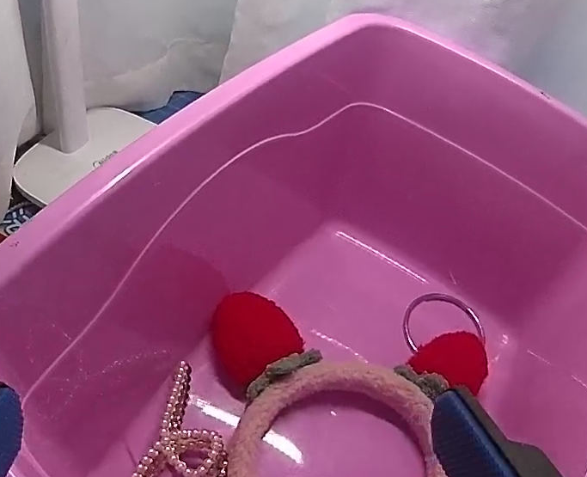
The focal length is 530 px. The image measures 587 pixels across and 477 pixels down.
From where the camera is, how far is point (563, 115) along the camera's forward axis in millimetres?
310

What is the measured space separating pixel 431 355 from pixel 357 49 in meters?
0.213

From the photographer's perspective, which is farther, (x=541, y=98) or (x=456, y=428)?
(x=541, y=98)

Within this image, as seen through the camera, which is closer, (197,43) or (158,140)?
(158,140)

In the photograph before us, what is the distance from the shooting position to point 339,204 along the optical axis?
1.444ft

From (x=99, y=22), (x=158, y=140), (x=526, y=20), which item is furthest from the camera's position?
(x=99, y=22)

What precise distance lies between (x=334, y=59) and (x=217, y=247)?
13.8 cm

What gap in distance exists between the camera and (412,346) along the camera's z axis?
393 mm

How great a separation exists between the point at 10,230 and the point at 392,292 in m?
0.322

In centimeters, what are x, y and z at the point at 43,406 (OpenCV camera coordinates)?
(-11.0, 7.6, 20.9)

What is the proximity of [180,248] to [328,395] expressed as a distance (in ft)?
0.509

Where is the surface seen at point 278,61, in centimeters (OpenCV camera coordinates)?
(-0.6, -9.6, 27.6)

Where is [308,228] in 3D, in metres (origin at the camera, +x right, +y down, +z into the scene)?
(0.012, -0.008, 0.426)

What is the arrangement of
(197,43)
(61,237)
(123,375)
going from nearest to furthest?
(61,237) → (123,375) → (197,43)

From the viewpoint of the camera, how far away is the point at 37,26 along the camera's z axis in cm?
35.2

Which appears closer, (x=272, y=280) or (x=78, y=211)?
(x=78, y=211)

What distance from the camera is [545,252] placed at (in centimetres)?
36.5

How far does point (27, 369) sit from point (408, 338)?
286 mm

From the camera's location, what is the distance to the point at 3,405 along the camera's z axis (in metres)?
0.093

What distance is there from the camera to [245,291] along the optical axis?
37.5 cm

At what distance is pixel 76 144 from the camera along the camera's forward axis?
1.452ft

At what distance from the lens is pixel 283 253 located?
0.408m

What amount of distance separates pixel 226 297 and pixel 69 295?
0.163m
